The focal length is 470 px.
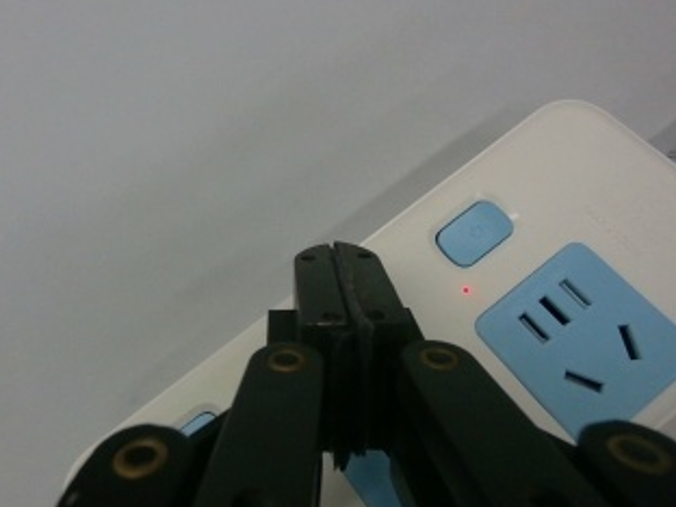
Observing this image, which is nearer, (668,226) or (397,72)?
(668,226)

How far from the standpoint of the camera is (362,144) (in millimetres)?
166

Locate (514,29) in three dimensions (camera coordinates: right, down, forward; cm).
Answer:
(6.6, -8.4, 18.2)

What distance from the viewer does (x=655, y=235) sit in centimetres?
12.0

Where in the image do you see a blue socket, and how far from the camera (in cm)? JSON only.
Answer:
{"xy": [586, 339], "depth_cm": 11.1}

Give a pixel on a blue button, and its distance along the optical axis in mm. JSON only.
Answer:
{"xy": [473, 230], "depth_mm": 121}

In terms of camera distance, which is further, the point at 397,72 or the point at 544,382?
the point at 397,72

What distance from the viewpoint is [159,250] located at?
0.15 m

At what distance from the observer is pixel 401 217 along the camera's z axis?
12.3 cm

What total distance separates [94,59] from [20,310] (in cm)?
10.6

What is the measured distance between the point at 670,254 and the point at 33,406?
179 millimetres

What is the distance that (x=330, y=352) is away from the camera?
7.8 centimetres

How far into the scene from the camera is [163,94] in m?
0.18

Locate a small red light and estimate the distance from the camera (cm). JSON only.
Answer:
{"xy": [466, 289], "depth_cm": 11.6}

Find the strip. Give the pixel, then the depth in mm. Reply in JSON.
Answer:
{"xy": [594, 198], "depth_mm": 123}

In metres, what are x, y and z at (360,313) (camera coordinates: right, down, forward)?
(0.004, 0.010, 0.080)

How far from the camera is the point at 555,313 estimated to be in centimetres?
11.3

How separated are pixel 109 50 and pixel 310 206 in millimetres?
113

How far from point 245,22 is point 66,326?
135mm

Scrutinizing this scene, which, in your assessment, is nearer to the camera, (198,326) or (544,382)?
(544,382)

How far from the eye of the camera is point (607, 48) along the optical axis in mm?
177
